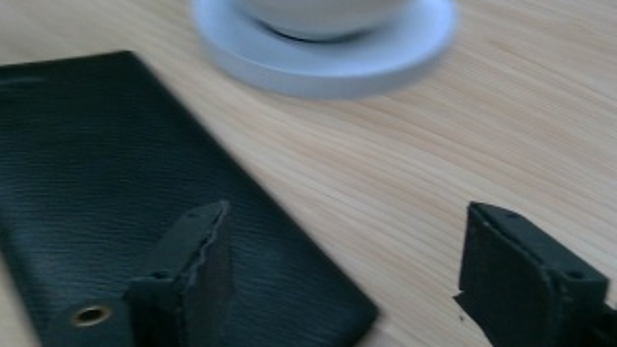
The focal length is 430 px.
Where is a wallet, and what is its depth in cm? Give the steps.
Position in the image: (88, 156)
Endpoints: (21, 298), (200, 127)
Apparent size = sqrt((200 - 21)**2 + (298 - 127)**2) = 248 px
True size ~ 9.6 cm
Depth = focal length * true size / apparent size = 430 * 9.6 / 248 = 16.6 cm
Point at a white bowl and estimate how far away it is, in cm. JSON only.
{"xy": [319, 4], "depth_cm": 20.1}
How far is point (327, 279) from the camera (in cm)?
15.3
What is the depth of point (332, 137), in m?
0.21
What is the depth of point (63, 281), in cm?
14.4
